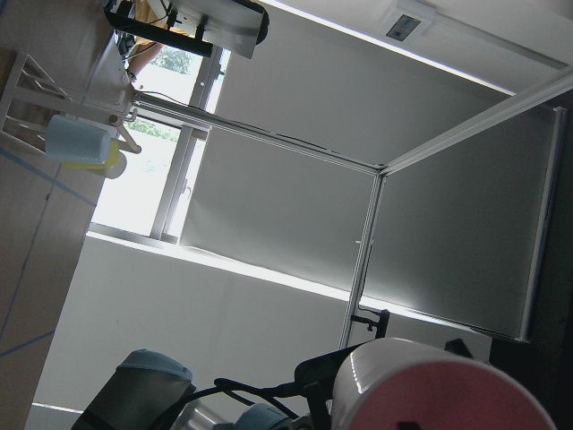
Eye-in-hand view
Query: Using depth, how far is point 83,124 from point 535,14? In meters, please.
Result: 2.53 m
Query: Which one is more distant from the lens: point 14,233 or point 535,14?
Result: point 535,14
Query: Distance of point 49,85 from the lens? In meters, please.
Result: 0.78 m
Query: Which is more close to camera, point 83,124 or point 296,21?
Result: point 83,124
